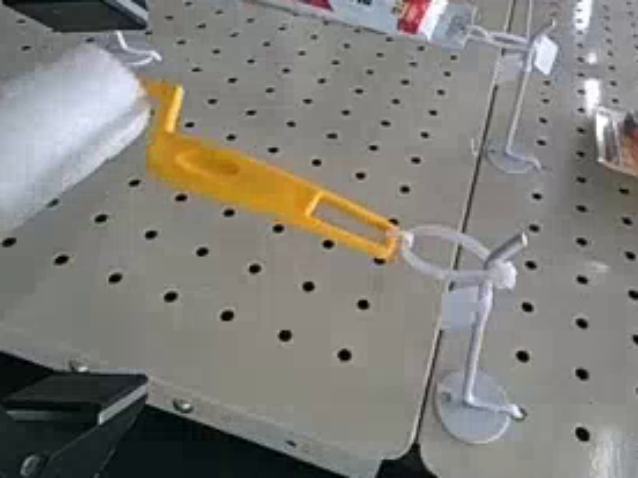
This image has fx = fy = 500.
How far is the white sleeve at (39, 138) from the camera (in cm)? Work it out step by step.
Real size: about 4.2 cm
Edge pixels: (0, 84), (73, 186)
Size in the image = sqrt((73 - 0)^2 + (186 - 84)^2) = 125 px
Depth = focal length * real size / size in the image = 500 * 4.2 / 125 = 16.8 cm
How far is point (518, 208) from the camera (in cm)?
31.4
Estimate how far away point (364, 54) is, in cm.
41.6
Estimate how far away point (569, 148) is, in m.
0.36
